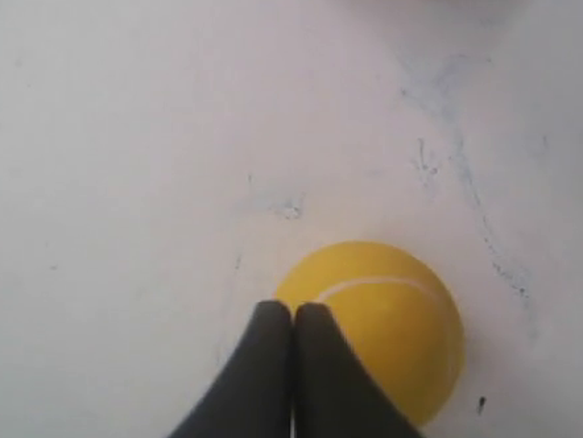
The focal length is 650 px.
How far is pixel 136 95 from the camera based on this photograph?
0.751 ft

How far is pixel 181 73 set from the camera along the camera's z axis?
229 millimetres

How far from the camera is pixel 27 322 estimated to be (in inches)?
8.98

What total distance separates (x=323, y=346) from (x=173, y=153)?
0.438 feet

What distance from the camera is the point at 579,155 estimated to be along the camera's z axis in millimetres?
227

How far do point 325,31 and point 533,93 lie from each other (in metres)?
0.076

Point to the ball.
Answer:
(398, 318)

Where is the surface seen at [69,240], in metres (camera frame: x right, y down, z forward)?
(-0.077, 0.008, 0.228)

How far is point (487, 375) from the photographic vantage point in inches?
8.92

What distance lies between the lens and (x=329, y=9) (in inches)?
9.02

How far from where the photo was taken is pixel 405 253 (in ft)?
0.739

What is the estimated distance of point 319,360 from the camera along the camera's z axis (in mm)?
106

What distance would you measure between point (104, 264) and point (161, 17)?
89 millimetres

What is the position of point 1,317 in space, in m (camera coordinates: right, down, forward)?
(-0.100, 0.034, 0.228)

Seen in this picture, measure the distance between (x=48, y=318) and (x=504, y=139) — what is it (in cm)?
17.1
